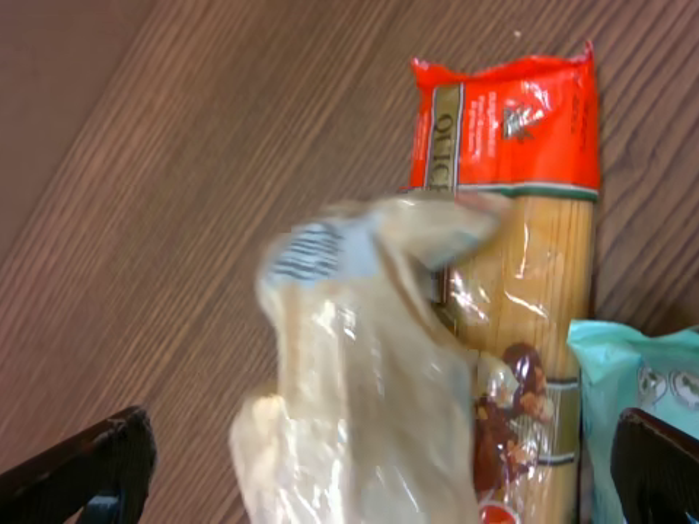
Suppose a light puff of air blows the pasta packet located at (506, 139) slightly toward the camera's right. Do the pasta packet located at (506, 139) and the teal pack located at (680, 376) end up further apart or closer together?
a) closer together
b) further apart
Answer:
a
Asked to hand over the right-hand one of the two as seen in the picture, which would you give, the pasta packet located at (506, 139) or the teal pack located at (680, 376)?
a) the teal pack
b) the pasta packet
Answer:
a
